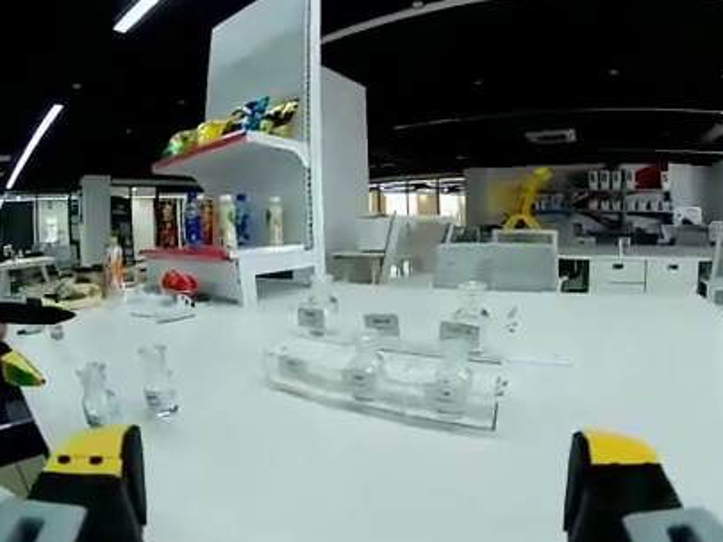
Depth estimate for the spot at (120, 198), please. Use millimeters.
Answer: 6541 millimeters
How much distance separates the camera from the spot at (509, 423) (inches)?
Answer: 15.6 inches
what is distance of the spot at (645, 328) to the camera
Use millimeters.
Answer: 655 millimeters
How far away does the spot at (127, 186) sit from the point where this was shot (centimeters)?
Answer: 667.2 centimeters
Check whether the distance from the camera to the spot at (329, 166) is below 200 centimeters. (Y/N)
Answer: N
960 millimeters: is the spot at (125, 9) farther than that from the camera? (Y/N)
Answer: Y
